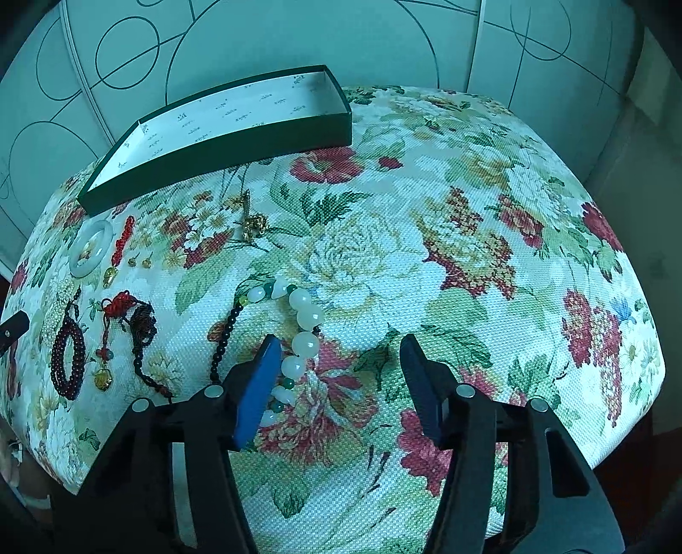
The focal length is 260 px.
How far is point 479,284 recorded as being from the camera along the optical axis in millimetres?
148

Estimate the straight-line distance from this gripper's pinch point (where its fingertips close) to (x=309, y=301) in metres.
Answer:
0.030

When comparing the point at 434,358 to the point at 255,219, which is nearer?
the point at 434,358

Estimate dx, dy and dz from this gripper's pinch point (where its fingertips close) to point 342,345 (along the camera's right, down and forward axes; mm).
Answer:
(0, 0, 4)

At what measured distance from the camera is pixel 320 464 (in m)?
0.101

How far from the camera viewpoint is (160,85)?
286 millimetres

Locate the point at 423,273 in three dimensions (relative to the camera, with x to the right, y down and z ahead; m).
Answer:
(0.049, -0.001, 0.153)

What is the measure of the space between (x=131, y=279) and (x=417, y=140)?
0.961 feet

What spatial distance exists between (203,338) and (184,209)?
124mm

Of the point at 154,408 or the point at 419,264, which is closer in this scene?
the point at 154,408

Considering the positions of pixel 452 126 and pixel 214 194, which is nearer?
pixel 214 194

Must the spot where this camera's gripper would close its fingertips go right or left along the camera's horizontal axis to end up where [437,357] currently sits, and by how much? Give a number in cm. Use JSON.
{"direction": "right", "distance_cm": 4.9}

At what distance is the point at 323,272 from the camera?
0.156 m

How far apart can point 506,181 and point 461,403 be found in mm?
221

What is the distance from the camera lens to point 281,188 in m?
0.200

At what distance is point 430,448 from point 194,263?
184 mm

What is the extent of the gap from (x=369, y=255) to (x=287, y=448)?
0.119m

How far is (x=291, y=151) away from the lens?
0.729ft

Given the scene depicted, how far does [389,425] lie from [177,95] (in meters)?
0.541

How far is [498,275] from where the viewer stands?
0.151 metres

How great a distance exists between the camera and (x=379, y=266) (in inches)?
6.19

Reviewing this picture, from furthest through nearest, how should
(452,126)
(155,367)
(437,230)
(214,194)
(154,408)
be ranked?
(452,126) > (214,194) > (437,230) > (155,367) > (154,408)

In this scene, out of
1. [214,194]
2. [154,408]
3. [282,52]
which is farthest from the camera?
[282,52]

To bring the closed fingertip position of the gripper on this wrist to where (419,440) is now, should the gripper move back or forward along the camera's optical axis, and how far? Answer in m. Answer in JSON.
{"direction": "back", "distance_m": 0.024}

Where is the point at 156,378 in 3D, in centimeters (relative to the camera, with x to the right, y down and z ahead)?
(-11.3, 6.3, 12.2)

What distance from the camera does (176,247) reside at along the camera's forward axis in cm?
17.3

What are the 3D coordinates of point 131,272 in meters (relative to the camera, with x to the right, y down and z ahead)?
(-0.171, -0.002, 0.164)
